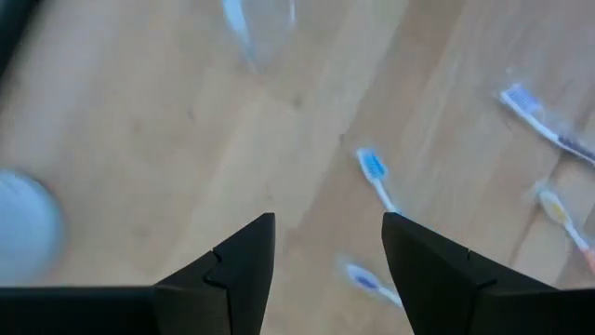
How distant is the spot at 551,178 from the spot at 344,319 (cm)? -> Estimated: 22.9 centimetres.
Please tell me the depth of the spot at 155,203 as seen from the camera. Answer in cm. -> Close to 27.2 centimetres.
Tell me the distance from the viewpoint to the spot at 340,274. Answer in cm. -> Estimated at 27.3 centimetres.
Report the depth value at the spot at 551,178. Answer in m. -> The camera is 0.272 metres from the spot at 551,178.
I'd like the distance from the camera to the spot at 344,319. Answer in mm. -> Somewhere near 273 millimetres.
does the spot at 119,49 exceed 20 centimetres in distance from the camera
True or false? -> true
